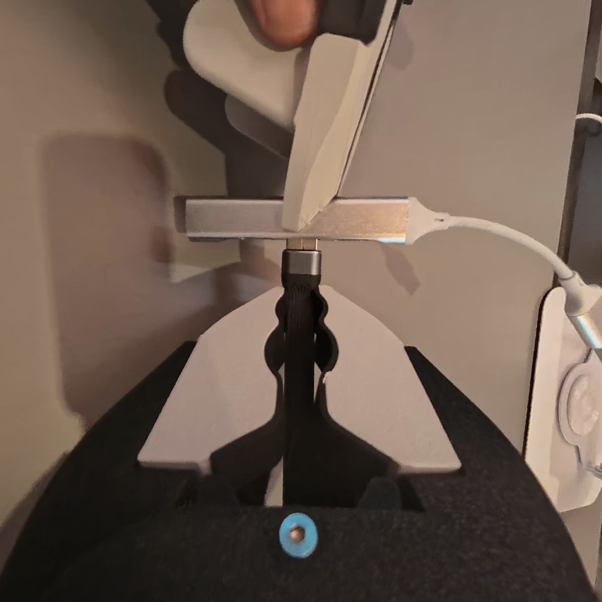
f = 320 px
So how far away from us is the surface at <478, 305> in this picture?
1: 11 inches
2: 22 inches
1: 11 inches
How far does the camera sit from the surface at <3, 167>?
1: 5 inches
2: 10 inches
1: 5 inches
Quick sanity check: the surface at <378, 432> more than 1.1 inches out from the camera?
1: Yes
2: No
1: Yes
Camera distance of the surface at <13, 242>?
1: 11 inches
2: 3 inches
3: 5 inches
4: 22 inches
3: 5 inches
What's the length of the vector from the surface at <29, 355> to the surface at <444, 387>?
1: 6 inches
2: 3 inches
1: 6 inches
